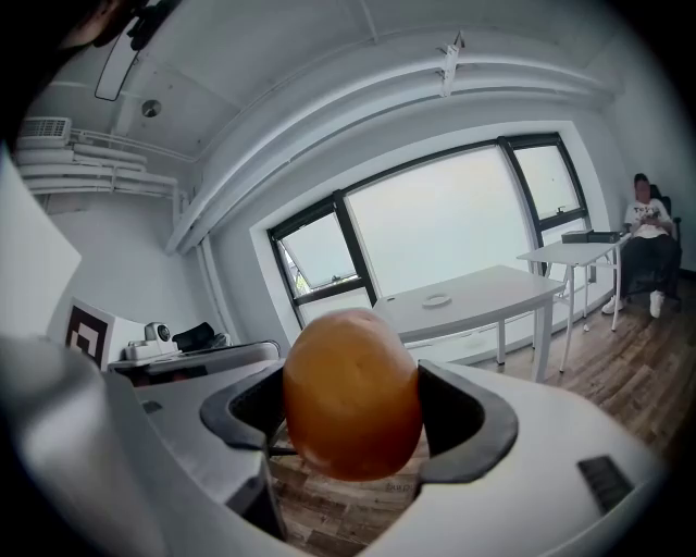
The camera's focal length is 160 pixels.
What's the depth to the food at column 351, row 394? Maybe 0.070 metres.
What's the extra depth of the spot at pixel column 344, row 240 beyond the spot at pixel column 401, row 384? I'd say 1.559 metres.
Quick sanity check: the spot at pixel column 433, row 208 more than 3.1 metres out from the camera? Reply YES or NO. NO
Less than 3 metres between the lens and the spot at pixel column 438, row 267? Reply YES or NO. YES
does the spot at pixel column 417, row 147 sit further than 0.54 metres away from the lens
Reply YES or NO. YES
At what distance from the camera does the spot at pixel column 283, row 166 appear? 1.102 metres from the camera.
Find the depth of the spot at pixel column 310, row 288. 1.853 metres from the camera.
